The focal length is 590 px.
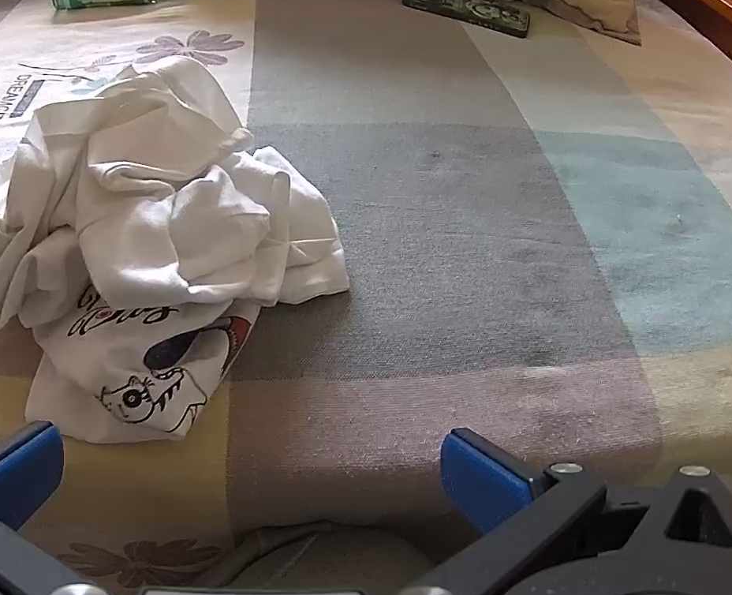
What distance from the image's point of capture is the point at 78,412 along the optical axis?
25.3cm

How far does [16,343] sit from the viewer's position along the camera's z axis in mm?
281

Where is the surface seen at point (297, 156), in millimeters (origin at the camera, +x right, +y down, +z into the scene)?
(-48, -102, 414)

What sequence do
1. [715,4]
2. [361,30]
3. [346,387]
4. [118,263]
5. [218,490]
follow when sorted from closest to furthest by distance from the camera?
[118,263]
[218,490]
[346,387]
[361,30]
[715,4]

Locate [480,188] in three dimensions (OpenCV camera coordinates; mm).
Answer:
(83, -77, 408)

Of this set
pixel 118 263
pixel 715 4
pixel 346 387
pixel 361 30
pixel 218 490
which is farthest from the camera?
pixel 715 4

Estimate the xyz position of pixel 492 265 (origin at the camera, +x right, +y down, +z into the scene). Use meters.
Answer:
(0.078, -0.019, 0.356)

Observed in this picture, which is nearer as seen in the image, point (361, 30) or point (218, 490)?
point (218, 490)

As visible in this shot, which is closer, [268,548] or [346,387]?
[268,548]

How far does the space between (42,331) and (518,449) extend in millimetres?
248

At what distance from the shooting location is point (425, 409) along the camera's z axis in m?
0.28

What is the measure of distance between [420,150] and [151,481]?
0.996ft

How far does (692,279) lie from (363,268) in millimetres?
235

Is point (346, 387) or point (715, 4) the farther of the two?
point (715, 4)

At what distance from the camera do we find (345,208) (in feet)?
1.24

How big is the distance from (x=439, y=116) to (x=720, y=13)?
59.9cm

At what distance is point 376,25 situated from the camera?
0.59 meters

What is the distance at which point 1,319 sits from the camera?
0.24m

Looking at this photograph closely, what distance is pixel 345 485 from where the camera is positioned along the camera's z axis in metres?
0.26

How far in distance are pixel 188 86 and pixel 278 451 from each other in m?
0.19

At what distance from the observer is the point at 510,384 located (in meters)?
0.30

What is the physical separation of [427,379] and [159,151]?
0.17 meters

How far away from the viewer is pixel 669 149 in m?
0.48
